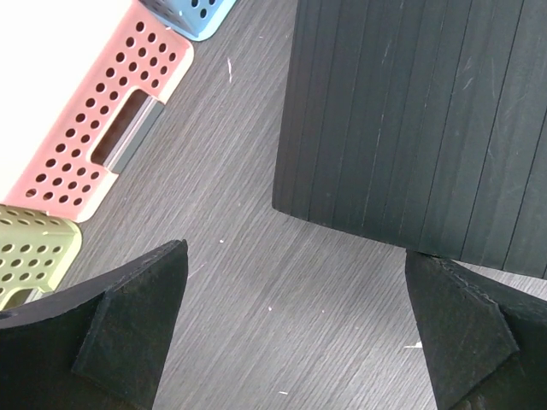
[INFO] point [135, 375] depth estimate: 0.106 m
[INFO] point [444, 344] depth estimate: 0.105 m
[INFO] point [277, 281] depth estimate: 0.316 m
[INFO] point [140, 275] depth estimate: 0.109 m
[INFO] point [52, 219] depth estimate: 0.356 m
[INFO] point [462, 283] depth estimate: 0.095 m
